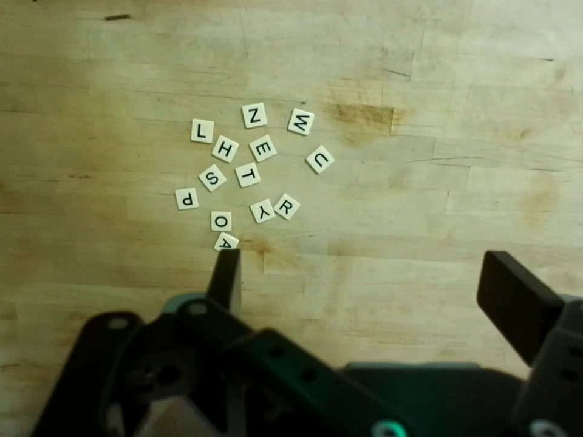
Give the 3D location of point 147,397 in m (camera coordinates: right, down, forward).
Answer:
(-0.036, 0.045, 0.111)

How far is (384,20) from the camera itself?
1.192 feet

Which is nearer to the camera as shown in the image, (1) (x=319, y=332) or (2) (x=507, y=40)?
(2) (x=507, y=40)

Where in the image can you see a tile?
[226, 241]

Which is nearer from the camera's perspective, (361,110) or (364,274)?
(361,110)

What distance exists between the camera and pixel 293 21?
1.187 feet

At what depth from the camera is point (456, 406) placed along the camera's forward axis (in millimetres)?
86

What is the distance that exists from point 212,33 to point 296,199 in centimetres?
15.8

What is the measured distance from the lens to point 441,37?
368 millimetres

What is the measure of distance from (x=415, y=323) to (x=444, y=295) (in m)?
0.041

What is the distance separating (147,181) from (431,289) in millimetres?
290

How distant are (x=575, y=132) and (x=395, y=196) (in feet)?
0.528

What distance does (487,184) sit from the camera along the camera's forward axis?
1.339 feet

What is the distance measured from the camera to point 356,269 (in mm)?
433

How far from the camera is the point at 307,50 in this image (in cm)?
36.9

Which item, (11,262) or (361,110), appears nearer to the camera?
(361,110)

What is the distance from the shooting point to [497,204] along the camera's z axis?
415 mm

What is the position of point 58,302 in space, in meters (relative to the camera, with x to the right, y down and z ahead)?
(-0.233, 0.084, 0.437)

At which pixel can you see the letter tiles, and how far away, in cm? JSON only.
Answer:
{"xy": [248, 175], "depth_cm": 39.8}
